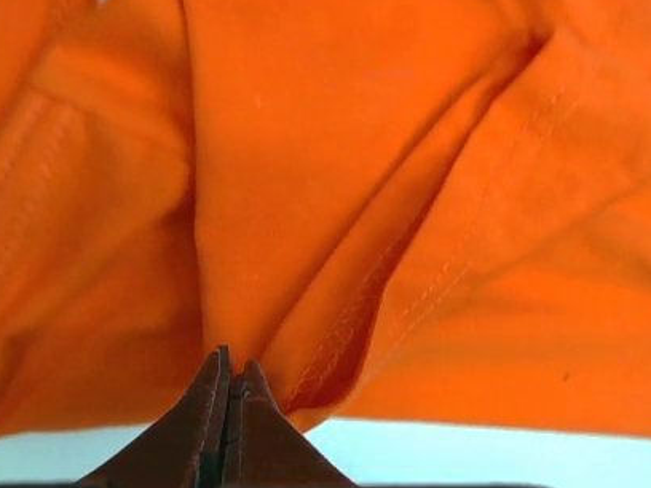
**Depth estimate for the spot at [47, 346], please. Use inches. No need to be exact. Just the number.**
6

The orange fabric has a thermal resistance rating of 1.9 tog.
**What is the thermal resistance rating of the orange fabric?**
1.9 tog

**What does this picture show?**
A close-up of a bright orange, stitched piece of fabric lying in folds, with the dark tips of a gripper at the bottom edge.

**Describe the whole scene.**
Orange fabric fills most of the view, with several folds and lines of stitching running across it. A strip of pale surface shows along the bottom. A dark gripper points up from the lower edge, with its tips over the fabric.

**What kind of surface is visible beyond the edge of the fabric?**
A plain, pale whitish surface

**For the spot at [24, 123] and the spot at [611, 88], whose distance to the camera is larger?**
spot at [611, 88]

**How far off is the orange cloth @ [388, 161] from whoever took this picture, in inches? No need to be exact. Just the number.**
7

